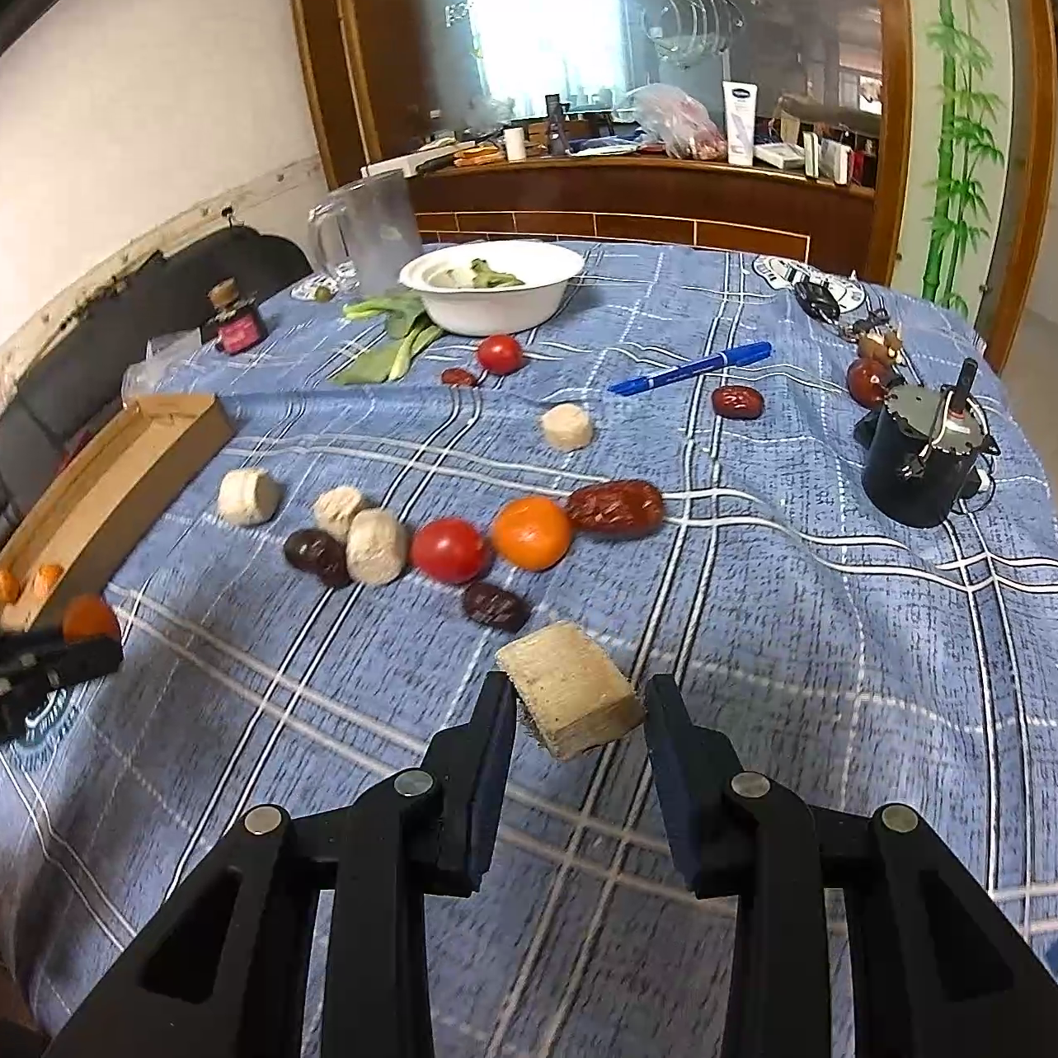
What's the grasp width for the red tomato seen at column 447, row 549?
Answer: It's about 3.2 cm across.
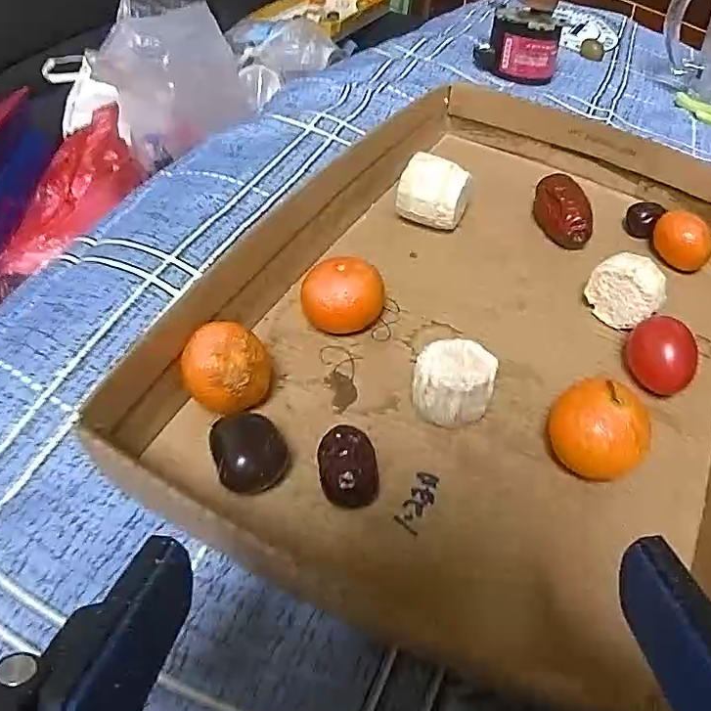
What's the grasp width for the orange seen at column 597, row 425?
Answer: It's about 3.4 cm across.
